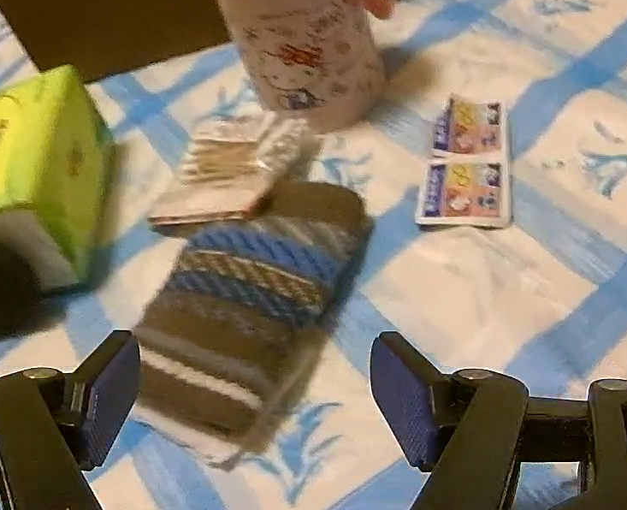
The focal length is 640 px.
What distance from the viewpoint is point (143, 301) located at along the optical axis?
0.354 metres

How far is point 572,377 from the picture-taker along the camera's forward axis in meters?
0.254

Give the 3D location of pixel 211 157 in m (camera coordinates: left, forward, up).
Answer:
(0.061, 0.380, 0.059)

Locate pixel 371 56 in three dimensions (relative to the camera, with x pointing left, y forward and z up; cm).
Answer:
(-3.8, 38.7, 12.4)

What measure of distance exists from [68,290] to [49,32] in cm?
25.1

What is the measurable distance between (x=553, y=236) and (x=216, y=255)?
170 mm

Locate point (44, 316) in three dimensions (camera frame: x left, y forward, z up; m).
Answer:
(0.164, 0.368, -0.040)

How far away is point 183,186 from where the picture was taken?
383 mm

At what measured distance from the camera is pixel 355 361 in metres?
0.296

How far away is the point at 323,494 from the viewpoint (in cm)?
25.6

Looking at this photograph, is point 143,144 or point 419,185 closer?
point 419,185

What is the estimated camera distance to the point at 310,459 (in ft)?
0.881

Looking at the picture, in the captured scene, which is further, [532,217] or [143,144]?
[143,144]

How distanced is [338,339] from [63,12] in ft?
1.196

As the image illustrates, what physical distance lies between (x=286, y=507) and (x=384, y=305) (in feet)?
0.356

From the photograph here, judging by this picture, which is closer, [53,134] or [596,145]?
[596,145]

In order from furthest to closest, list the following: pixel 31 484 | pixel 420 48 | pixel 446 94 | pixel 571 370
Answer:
pixel 420 48 > pixel 446 94 > pixel 571 370 > pixel 31 484

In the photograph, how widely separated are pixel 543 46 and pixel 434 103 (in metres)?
0.089

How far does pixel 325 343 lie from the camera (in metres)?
0.307

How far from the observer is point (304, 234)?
31.7 centimetres

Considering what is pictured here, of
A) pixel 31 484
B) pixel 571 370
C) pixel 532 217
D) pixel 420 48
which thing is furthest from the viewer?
pixel 420 48

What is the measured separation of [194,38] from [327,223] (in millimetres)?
261

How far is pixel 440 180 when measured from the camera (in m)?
0.345
